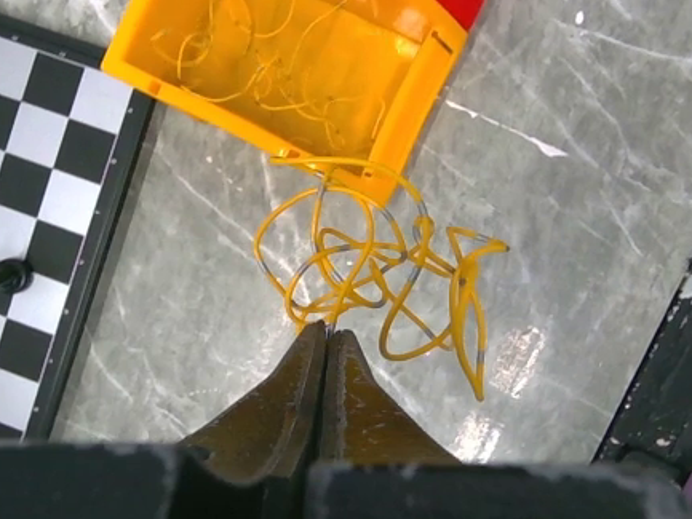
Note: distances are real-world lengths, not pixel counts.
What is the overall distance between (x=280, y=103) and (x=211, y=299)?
14.2 centimetres

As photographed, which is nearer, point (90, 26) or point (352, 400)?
point (352, 400)

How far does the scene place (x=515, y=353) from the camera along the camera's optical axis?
0.416 meters

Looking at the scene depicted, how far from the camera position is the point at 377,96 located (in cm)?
41.8

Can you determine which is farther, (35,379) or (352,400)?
(35,379)

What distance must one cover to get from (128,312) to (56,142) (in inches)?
4.87

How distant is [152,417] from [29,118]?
0.220 metres

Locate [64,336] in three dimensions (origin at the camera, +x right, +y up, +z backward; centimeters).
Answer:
(-19.1, -5.2, -42.5)

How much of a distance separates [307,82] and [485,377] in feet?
0.761

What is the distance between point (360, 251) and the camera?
423 mm

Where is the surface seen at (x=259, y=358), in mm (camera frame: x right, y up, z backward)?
(-59, -69, -433)

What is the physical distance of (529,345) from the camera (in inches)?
16.35

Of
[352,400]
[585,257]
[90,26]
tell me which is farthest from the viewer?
[90,26]

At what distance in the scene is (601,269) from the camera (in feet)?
1.344

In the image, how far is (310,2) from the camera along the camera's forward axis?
0.421 metres

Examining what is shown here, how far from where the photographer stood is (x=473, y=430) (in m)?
0.420

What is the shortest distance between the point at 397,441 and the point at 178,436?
0.392 m

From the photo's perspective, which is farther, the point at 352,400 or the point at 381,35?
the point at 381,35

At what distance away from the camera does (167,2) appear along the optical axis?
37.1cm

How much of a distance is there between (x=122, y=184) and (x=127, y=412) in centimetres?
16.0

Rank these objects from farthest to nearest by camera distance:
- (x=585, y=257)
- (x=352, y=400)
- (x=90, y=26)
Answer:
(x=90, y=26)
(x=585, y=257)
(x=352, y=400)

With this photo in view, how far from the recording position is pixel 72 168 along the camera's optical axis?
420mm

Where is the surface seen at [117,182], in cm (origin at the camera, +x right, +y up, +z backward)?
(-15.2, 5.1, -41.8)
